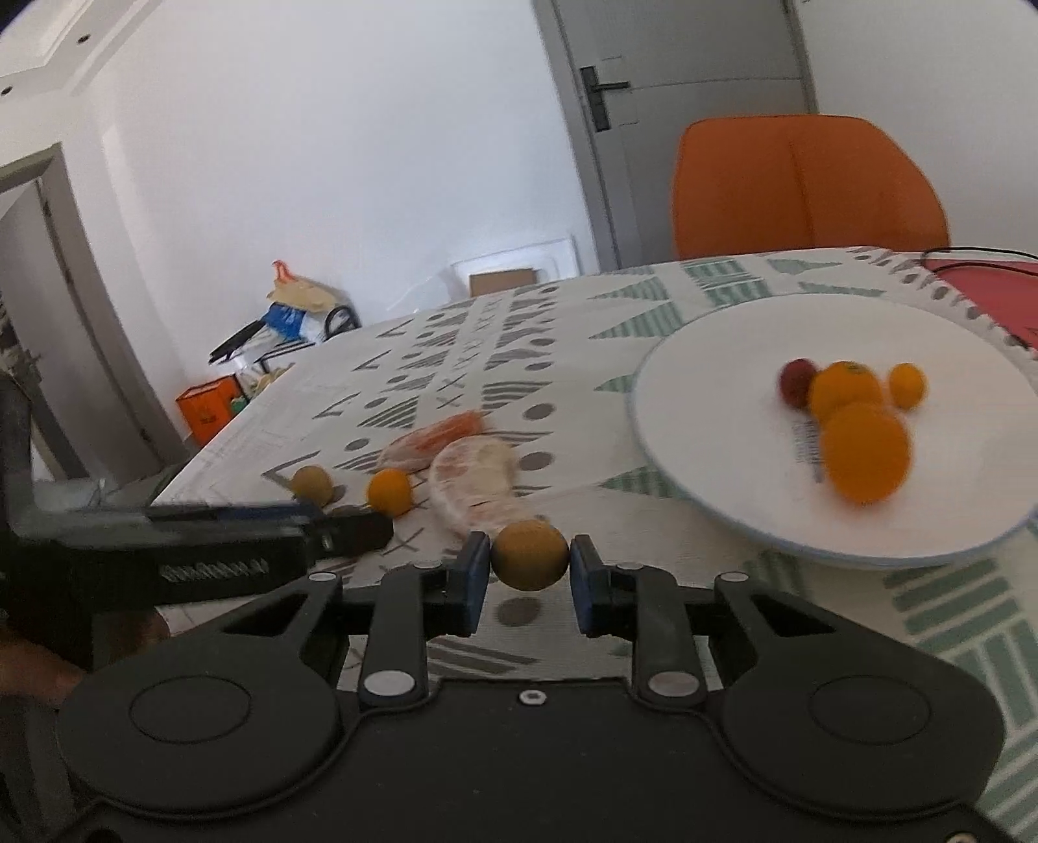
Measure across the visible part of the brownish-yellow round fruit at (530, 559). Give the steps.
Physical span: about 2.0 cm
Edges: (530, 521), (530, 591)
Span in the image = 591 - 521 = 70 px
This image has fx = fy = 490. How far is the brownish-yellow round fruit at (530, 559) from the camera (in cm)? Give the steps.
Distance from the camera = focal length * physical span / span in the image = 490 * 2.0 / 70 = 14.0 cm
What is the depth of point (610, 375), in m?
0.301
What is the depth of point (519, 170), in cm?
148.8
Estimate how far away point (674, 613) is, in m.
0.077
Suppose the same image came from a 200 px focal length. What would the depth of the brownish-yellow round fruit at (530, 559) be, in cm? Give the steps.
Distance from the camera = focal length * physical span / span in the image = 200 * 2.0 / 70 = 5.7 cm
